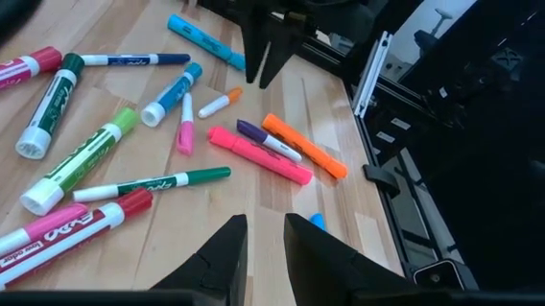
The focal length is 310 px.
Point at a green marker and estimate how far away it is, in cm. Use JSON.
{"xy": [40, 198], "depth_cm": 19.7}
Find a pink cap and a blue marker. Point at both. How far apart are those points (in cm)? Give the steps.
Pink cap: at (49, 57), depth: about 27.6 cm
Blue marker: at (159, 106), depth: about 30.0 cm
Gap in the image plane: about 10.1 cm
Depth gap = 30.0 - 27.6 = 2.4 cm
Distance = sqrt(gap in the image plane^2 + depth gap^2) = sqrt(10.1^2 + 2.4^2) = 10.4 cm
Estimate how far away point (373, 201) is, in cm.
39.5
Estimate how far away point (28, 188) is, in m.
0.213
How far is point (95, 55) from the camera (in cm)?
31.2
